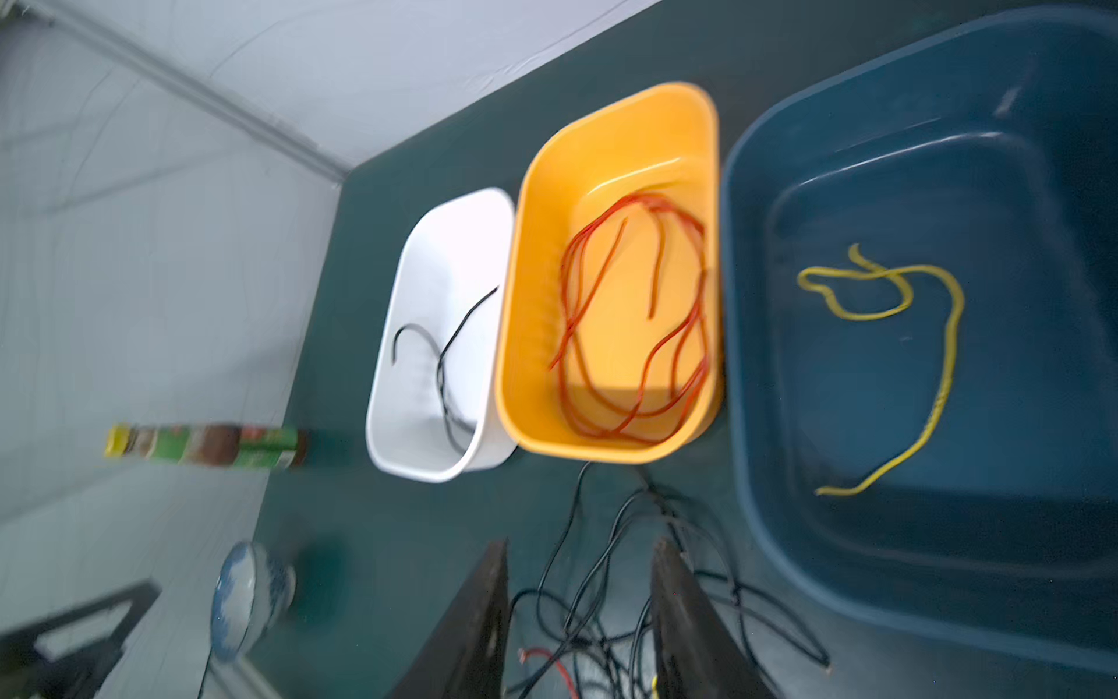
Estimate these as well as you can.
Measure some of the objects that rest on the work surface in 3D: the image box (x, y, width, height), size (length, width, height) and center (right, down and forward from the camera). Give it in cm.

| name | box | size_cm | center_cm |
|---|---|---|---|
| yellow plastic bin | [496, 83, 227, 380] | [24.6, 16.8, 6.5] | [4.4, -5.0, 29.8] |

